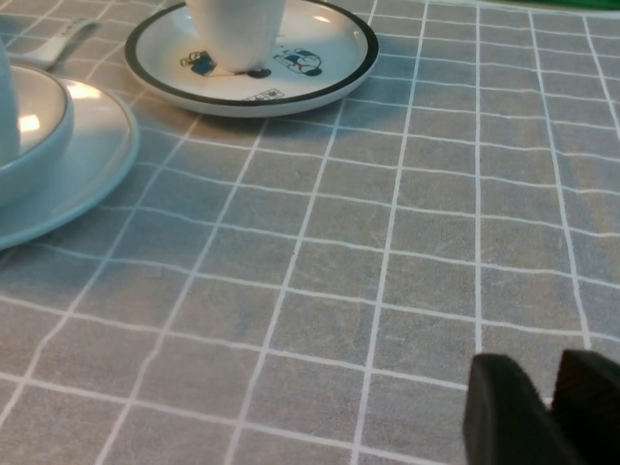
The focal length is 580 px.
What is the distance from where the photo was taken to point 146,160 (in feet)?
1.232

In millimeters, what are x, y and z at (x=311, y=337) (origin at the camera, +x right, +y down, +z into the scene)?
(1, 50, 275)

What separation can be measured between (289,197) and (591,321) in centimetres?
17.7

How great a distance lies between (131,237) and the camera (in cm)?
32.3

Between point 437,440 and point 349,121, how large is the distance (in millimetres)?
243

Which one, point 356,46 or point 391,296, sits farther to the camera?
point 356,46

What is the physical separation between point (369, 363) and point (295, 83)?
0.816ft

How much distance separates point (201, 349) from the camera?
0.270 metres

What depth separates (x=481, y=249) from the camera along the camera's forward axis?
321 millimetres

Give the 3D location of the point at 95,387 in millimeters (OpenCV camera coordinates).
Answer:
(-92, 67, 254)

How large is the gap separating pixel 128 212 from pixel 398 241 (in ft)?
0.506

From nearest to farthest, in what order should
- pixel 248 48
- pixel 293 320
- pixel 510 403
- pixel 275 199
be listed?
pixel 510 403, pixel 293 320, pixel 275 199, pixel 248 48

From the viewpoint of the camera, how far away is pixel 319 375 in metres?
0.260

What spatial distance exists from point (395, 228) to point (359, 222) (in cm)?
2.1

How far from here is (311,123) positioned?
0.412 m

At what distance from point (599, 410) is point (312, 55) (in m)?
0.418

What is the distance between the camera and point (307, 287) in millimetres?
299

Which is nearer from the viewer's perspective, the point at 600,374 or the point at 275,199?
the point at 600,374

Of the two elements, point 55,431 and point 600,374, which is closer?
point 600,374

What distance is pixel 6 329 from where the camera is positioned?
0.905 feet

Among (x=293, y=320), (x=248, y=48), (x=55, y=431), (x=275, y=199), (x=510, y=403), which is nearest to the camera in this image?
(x=510, y=403)

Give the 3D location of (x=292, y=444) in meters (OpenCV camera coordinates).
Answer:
(-0.007, 0.086, 0.236)

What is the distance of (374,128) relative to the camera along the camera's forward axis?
0.409 metres
